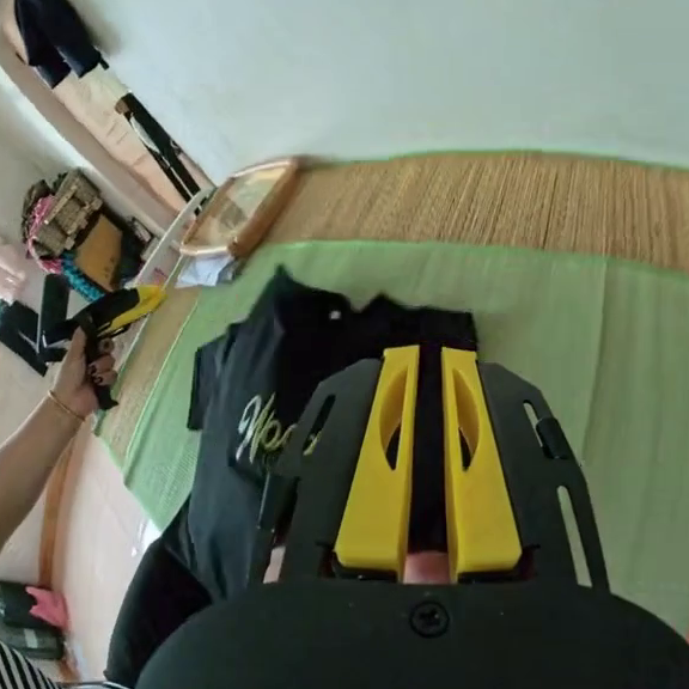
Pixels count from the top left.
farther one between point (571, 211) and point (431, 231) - Point (431, 231)
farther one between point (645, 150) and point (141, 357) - Point (141, 357)
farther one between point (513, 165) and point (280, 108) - Point (280, 108)
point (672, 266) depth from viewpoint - 34cm
